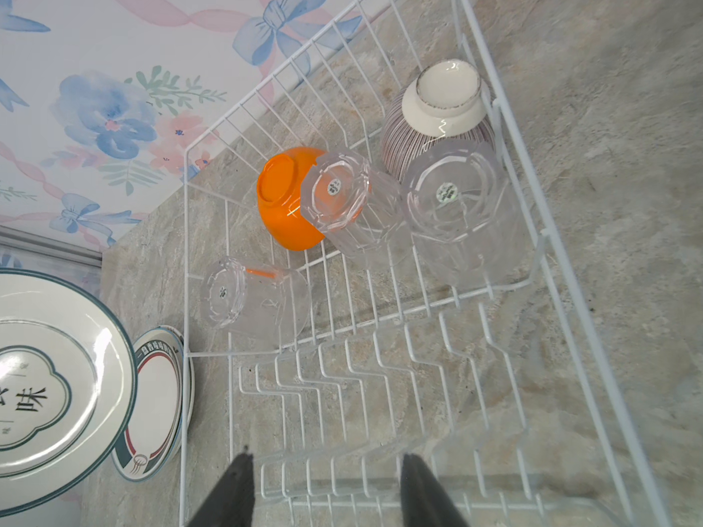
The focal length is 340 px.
The rack at x=400, y=375 and the orange bowl at x=287, y=167 differ in distance from the gripper's fingertips, and the farther object is the orange bowl.
Since the rack at x=400, y=375 won't move, the plain white plate at x=3, y=377 must go to the right in the image to meet it.
Vertical direction in the photo, the plain white plate at x=3, y=377 to the orange bowl at x=287, y=167: up.
